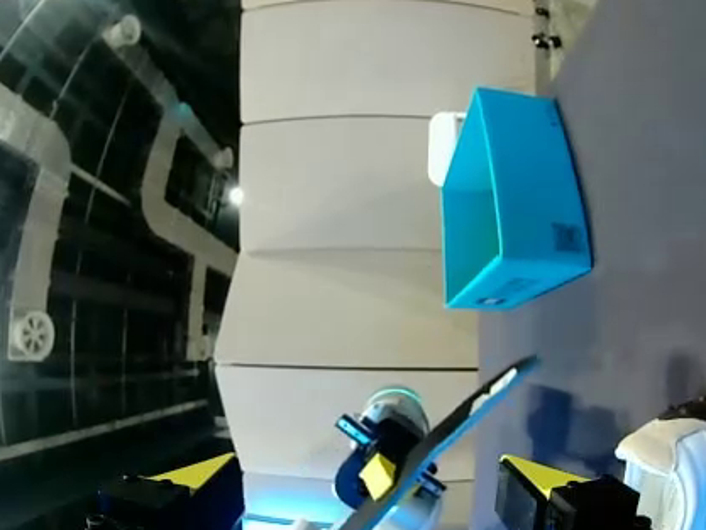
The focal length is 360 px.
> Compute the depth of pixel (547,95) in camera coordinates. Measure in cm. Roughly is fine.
51 cm
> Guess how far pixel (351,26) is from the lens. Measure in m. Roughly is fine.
1.79 m
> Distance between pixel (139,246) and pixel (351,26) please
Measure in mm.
3903 mm
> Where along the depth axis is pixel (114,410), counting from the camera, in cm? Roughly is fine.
357 cm
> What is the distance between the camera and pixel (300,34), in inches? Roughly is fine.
72 in
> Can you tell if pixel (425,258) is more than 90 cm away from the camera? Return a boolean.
true
